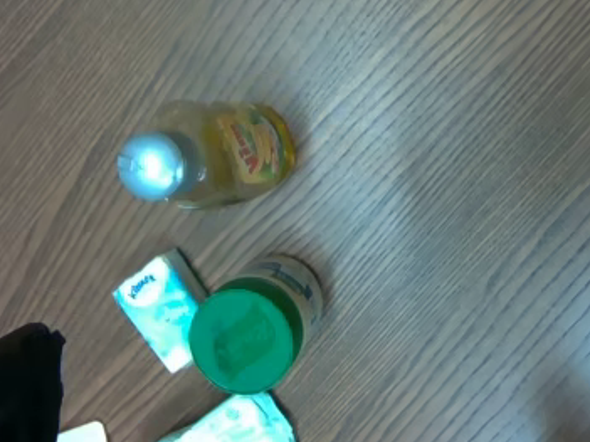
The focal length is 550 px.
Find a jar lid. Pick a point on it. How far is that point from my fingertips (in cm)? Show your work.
Where the fingertips would meet: at (347, 355), depth ~ 9.5 cm
Jar lid: at (242, 345), depth ~ 32.5 cm
Ahead = object depth - fingertip depth = 32.5 - 9.5 = 23.0 cm
Right of the fingertips ~ -6.3 cm
Down from the fingertips ~ 7.8 cm
Total distance = sqrt(ahead**2 + right**2 + down**2) = sqrt(23.0**2 + (-6.3)**2 + 7.8**2) = 25.1 cm
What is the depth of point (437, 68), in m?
0.38
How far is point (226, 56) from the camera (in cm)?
40.0
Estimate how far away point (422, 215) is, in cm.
38.5
